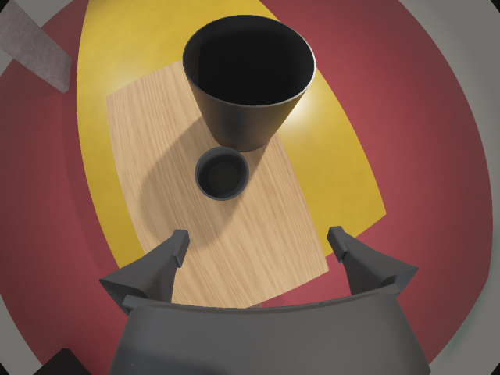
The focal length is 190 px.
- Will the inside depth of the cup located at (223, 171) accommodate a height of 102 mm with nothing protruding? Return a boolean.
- False
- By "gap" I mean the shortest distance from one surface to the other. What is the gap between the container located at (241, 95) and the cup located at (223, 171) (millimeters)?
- 7 mm
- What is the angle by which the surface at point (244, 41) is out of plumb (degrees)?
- 1°
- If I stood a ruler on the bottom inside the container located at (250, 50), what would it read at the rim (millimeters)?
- 170 mm
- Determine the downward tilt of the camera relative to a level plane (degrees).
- 84°
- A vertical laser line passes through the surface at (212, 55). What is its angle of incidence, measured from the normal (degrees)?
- 89°
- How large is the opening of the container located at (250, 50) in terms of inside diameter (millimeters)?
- 125 mm
